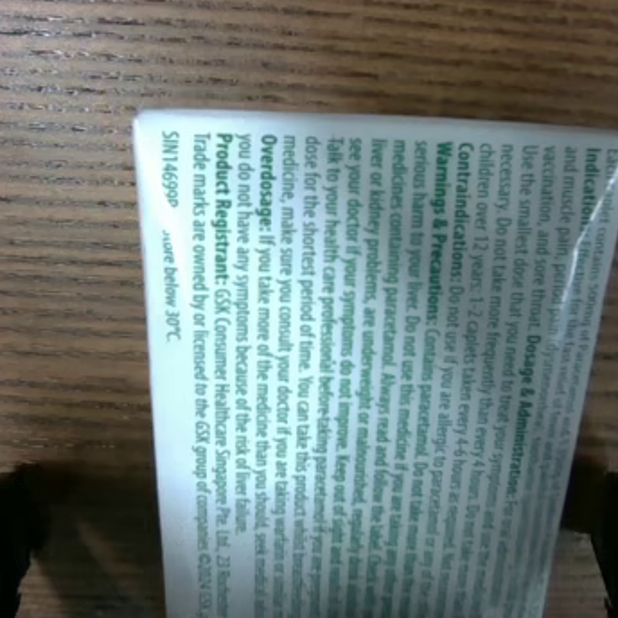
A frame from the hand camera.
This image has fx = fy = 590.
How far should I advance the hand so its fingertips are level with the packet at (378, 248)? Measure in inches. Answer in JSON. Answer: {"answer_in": 0.4}
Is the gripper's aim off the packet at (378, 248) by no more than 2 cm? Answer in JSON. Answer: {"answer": false}
